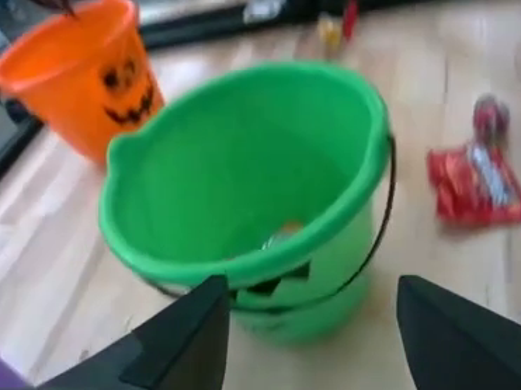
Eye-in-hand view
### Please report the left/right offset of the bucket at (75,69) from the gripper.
19.2cm to the left

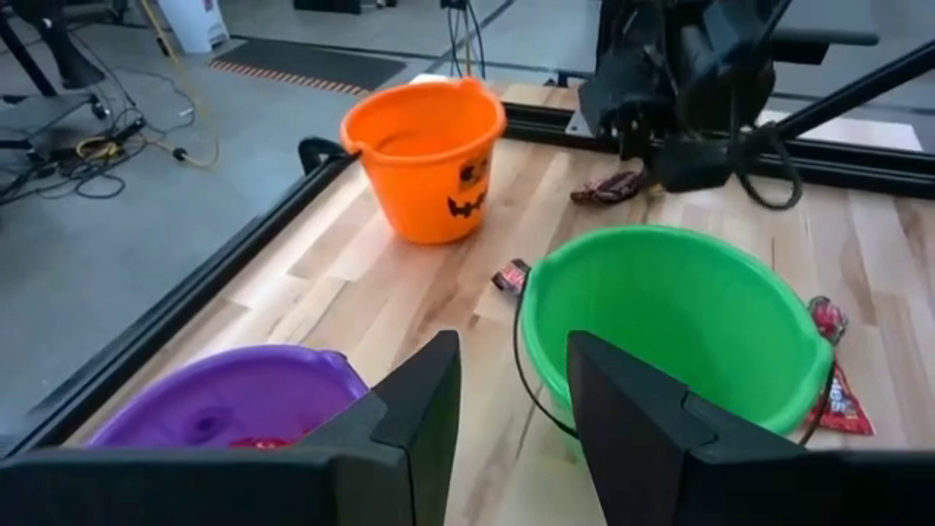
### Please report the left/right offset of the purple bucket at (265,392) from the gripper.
14.1cm to the left

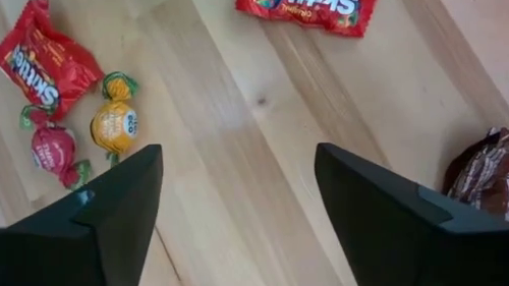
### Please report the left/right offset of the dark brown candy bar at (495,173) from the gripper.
13.4cm to the right

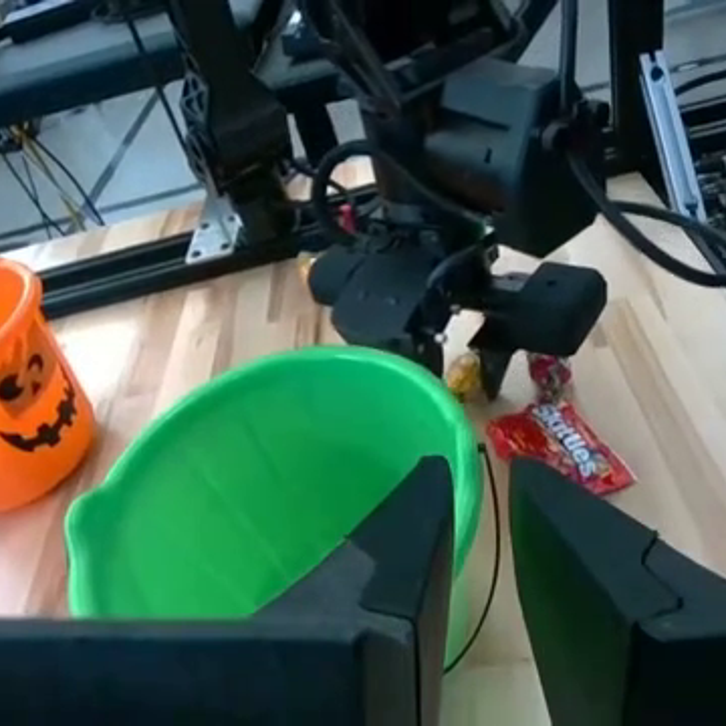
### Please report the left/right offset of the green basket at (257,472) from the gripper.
9.6cm to the left

